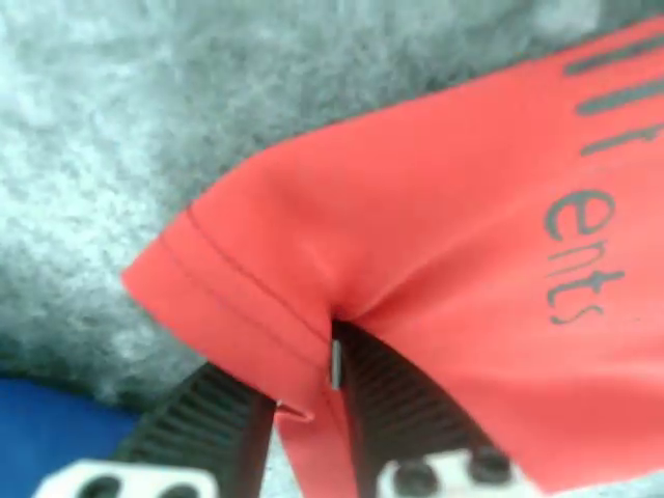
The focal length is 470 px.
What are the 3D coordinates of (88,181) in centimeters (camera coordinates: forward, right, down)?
(8.2, -4.2, -1.2)

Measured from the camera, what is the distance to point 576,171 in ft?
0.266

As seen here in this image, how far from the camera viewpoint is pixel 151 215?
8.7cm

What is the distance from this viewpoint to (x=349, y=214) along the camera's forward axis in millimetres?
86

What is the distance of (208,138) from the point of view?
77mm

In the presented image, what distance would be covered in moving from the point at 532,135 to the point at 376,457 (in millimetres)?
60

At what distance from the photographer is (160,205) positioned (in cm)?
8.6

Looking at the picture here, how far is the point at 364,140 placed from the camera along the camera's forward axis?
0.077m

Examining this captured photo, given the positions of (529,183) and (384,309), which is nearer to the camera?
(529,183)

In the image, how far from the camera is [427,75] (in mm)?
71

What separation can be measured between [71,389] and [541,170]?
0.411ft

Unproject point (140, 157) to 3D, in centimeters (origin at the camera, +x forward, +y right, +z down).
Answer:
(7.9, -3.2, -1.6)

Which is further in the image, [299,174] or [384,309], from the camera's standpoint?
[384,309]

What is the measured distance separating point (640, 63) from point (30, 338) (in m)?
0.134

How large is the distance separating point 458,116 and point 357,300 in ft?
0.148

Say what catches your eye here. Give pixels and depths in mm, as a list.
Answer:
- grey worktop (94, 136): 76 mm
- red shirt (467, 208): 86 mm

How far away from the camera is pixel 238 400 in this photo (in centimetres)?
9.5
